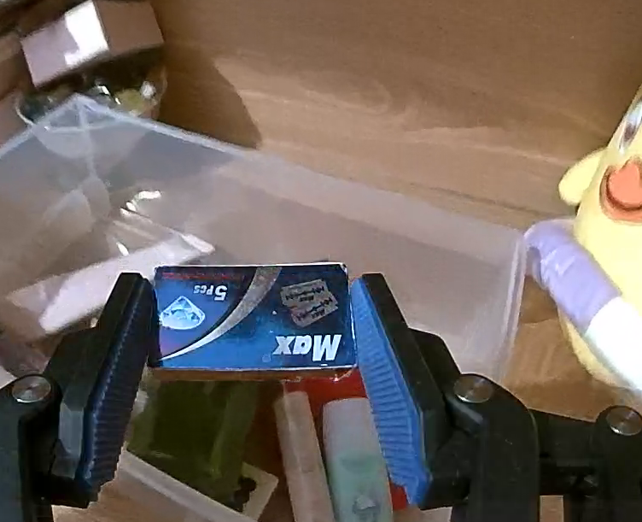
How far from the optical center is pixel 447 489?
71 mm

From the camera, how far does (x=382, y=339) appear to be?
99 millimetres

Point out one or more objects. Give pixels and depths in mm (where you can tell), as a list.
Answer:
- white card (103,280)
- small blue Max blade box (254,319): 122 mm

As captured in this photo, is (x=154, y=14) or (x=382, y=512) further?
(x=154, y=14)

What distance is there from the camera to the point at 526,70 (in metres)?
0.291

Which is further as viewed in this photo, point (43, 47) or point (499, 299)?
point (43, 47)

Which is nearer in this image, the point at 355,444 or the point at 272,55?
the point at 355,444

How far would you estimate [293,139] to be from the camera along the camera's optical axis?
37.5 cm

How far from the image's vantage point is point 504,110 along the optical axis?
314 millimetres

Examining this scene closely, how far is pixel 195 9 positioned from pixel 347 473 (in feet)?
0.994

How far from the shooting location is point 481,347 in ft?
0.758

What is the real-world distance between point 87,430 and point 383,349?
0.054m

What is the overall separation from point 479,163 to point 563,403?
17.1 centimetres

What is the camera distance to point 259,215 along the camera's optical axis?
0.904 ft

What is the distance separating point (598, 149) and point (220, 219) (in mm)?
245

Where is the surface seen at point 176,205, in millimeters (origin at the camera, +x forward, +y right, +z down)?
(296, -83, -31)

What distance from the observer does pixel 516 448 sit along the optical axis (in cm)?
7.0

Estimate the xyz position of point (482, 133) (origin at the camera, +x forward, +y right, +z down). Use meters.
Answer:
(0.330, 0.108, -0.079)
